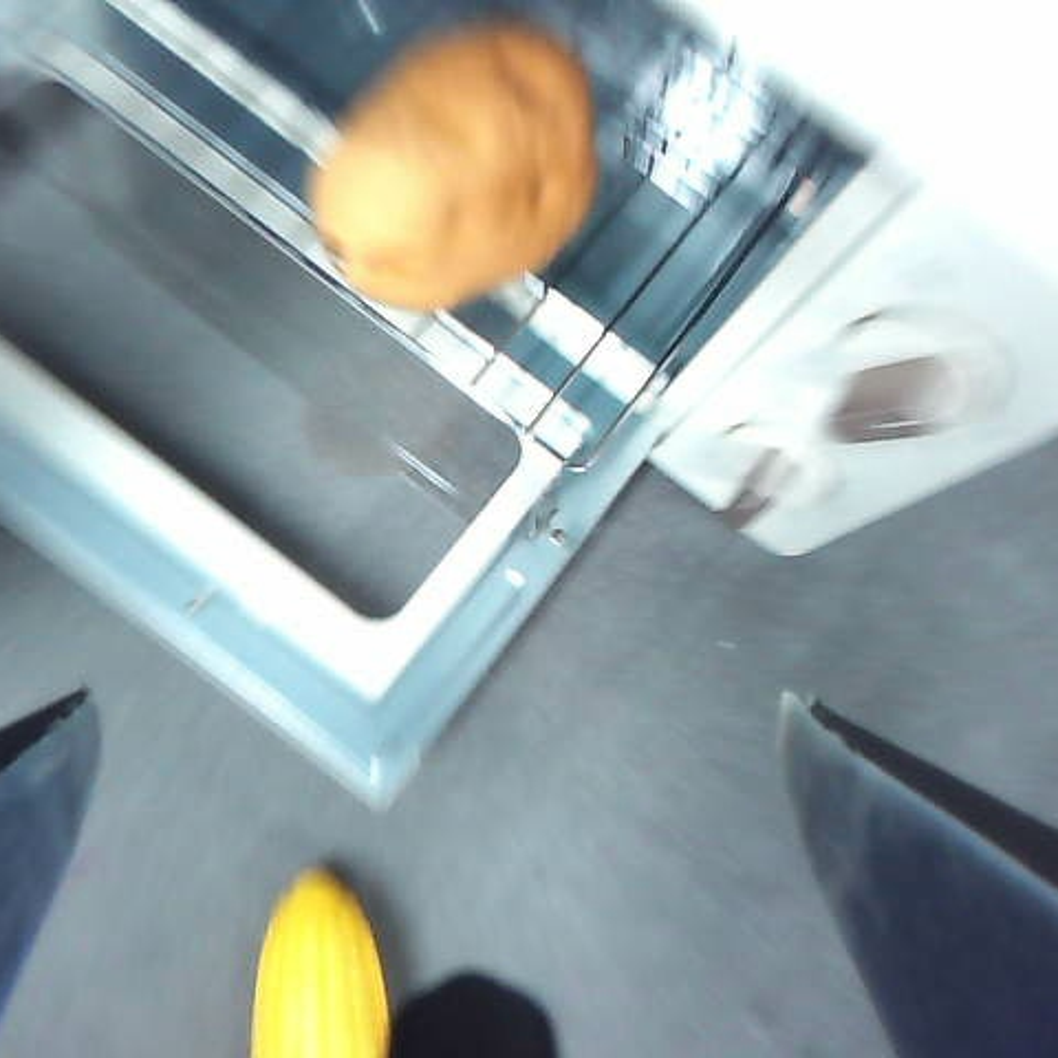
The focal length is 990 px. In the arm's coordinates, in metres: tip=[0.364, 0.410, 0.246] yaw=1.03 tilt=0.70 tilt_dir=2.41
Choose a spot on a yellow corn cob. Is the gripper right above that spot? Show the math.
Yellow corn cob: at (320, 992)
Where the gripper would land: (358, 787)
Offset right in the image: about -0.008 m
Offset up in the image: about -0.059 m
Image right, in the arm's axes = (cos(yaw), sin(yaw)) = (cos(1.03), sin(1.03)) = (0.515, 0.857)
Image up, in the arm's axes = (-sin(yaw), cos(yaw)) = (-0.857, 0.515)
Move = offset right * image right + offset up * image up = -0.008 * (0.515, 0.857) + (-0.059) * (-0.857, 0.515) = (0.046, -0.037) m
New position = tip + move = (0.364, 0.410) + (0.046, -0.037) = (0.410, 0.373) m
Distance to move = sqrt(0.046^2 + (-0.037)^2) = 0.059 m
Lined up (within 0.02 m)? 0.059 >= 0.02, so no
